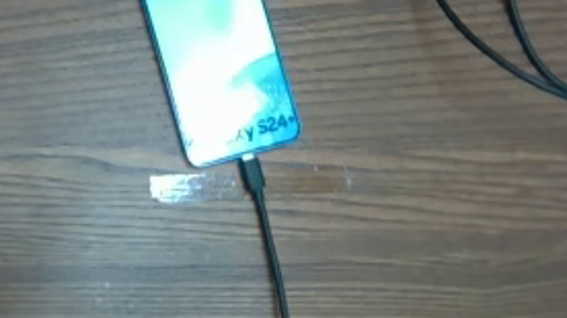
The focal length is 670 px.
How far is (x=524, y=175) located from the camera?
49.9 cm

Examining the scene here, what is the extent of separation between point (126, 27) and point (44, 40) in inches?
2.03

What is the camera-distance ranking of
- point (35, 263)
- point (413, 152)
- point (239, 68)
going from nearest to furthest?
point (35, 263)
point (239, 68)
point (413, 152)

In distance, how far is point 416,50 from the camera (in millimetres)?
484

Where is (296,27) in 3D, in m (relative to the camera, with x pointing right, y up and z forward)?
(0.006, 0.084, 0.456)

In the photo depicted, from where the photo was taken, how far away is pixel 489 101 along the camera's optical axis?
497 mm

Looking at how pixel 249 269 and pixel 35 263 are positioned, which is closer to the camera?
pixel 35 263

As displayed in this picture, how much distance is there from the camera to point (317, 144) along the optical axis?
1.474 ft

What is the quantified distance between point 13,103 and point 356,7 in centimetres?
23.2

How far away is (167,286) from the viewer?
0.402 meters

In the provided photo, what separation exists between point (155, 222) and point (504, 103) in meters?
0.254

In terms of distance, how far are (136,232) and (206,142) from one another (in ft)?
0.231

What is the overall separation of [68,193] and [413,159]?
228 millimetres

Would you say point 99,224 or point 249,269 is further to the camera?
point 249,269

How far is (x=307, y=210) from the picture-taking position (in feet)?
1.445

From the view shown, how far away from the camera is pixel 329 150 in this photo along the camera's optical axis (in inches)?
17.78

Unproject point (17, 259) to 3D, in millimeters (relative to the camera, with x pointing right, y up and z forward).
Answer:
(-157, -58, 372)

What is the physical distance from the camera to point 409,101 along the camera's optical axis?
1.564 feet

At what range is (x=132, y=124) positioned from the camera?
0.409 m

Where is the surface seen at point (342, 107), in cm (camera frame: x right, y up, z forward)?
(3.5, 3.2, 45.9)

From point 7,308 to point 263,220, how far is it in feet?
0.549

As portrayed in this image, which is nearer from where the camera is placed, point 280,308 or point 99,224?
point 99,224

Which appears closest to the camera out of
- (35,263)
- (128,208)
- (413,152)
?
(35,263)
